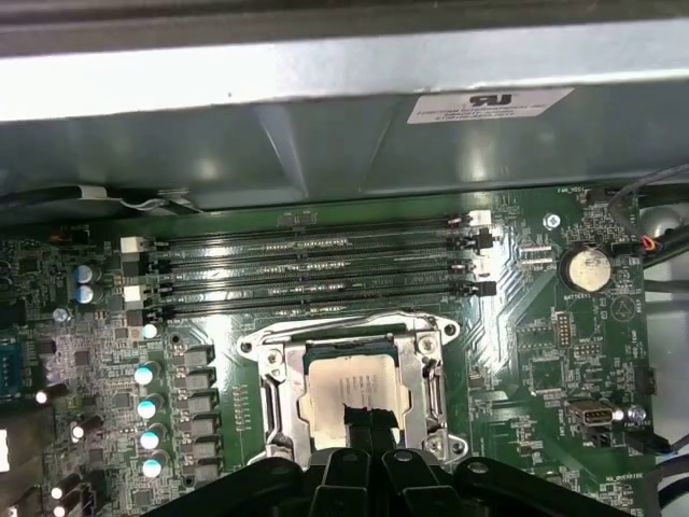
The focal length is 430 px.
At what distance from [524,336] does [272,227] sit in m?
0.130

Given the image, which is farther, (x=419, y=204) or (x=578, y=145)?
(x=419, y=204)

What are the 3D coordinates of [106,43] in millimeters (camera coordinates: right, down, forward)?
(-26, -24, 46)

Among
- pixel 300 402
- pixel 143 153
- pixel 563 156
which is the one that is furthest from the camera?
pixel 300 402

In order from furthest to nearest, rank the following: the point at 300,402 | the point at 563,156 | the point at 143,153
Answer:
1. the point at 300,402
2. the point at 563,156
3. the point at 143,153

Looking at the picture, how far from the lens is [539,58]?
0.161 feet

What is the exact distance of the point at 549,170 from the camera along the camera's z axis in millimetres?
168

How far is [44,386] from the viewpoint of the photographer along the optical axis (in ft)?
0.644

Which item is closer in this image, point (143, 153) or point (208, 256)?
point (143, 153)

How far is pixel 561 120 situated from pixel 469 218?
8.7 centimetres

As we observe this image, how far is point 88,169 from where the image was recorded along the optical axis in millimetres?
130

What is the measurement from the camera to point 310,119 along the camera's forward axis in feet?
0.297

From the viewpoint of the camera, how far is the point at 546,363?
204 mm

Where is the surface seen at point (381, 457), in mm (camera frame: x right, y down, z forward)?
(11, 54, 118)

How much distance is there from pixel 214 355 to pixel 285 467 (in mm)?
103

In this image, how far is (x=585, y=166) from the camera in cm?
16.4

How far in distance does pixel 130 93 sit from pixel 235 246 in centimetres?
15.2

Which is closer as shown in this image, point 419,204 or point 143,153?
point 143,153

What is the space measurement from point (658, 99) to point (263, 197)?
143 mm

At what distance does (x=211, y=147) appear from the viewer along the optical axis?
0.112 m

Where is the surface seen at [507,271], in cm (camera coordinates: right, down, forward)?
(7.9, 0.3, 20.3)

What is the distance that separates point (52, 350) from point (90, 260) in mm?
45

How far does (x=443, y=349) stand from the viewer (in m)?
0.202
